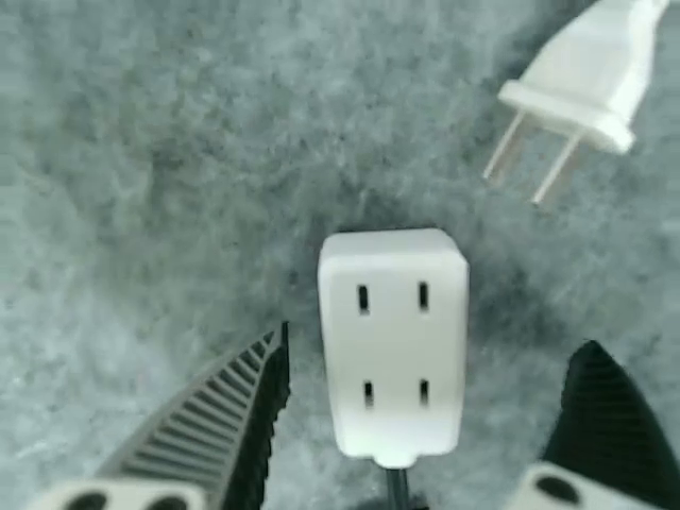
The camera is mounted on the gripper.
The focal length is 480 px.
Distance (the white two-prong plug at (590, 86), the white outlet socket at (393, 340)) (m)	0.062
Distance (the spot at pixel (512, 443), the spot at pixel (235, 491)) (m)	0.087
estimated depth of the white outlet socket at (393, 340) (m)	0.103
